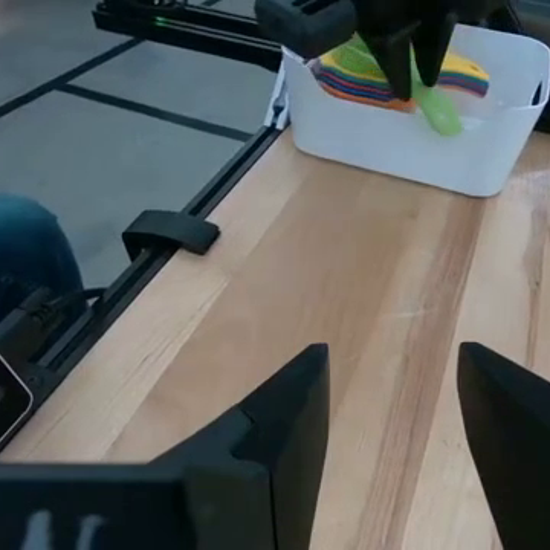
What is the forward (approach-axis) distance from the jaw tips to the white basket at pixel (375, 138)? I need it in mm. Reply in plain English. Looking down the gripper's axis, the fingertips are behind the white basket at pixel (375, 138) by 285 mm.
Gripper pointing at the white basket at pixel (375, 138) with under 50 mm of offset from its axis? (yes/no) Yes
